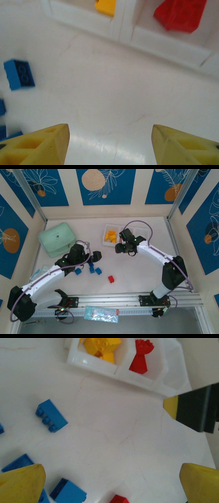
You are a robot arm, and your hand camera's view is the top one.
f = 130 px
1. alignment move for the low white translucent tray at (164, 41)? Answer in a sentence.
Adjust 0.062m right and 0.045m up.
2. From the tips of the fingers, how far forward along the approach axis is the low white translucent tray at (164, 41)? Tell me briefly.
Estimated 0.092m.
